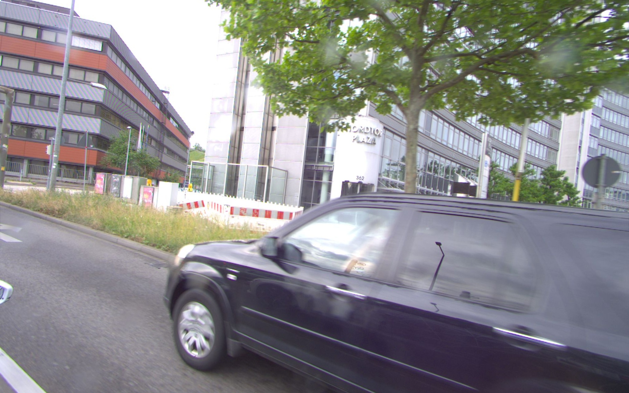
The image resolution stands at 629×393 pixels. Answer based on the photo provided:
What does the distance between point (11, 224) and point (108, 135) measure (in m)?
43.2

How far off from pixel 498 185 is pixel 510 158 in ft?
57.4

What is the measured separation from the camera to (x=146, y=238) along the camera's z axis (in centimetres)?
779

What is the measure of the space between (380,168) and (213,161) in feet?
43.5

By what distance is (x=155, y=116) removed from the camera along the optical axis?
2600 inches

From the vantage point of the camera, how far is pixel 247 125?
80.8 ft

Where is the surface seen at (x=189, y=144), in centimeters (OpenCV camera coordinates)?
(-1924, -888, 4936)

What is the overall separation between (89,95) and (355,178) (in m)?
39.7

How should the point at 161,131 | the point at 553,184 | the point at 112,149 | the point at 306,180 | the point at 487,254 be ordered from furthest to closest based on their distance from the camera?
the point at 161,131 → the point at 112,149 → the point at 553,184 → the point at 306,180 → the point at 487,254

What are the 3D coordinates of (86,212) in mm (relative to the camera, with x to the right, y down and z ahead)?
(-6965, 219, 9802)

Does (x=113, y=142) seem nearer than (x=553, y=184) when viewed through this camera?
No

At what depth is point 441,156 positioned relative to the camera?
3220 cm

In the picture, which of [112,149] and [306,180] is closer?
[306,180]

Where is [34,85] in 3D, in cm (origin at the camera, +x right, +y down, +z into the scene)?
(-3486, -1428, 4003)

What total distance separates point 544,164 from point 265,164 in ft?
157

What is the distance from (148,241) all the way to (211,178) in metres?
18.8

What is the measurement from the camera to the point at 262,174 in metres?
24.5

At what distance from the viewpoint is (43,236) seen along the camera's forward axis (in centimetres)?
738

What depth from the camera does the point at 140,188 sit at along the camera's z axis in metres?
13.3

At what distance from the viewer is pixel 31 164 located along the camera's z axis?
4115 cm

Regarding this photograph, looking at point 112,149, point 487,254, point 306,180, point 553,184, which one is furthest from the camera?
point 112,149

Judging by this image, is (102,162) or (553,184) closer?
(553,184)

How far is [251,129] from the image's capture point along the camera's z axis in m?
24.4
